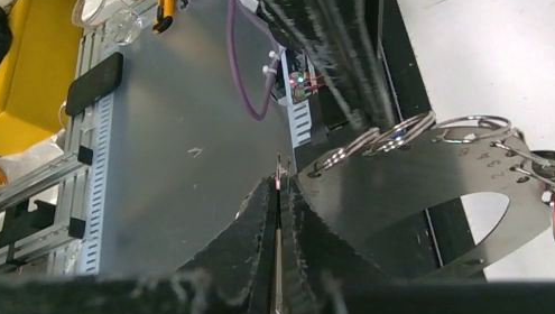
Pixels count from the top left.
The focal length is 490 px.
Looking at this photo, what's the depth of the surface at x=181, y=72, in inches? 29.6 in
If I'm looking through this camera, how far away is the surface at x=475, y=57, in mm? 477 mm
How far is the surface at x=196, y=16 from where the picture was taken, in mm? 784 mm
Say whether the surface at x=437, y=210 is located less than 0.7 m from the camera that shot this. yep
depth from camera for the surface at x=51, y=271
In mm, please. 763 mm
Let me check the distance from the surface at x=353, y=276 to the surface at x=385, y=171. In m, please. 0.093 m
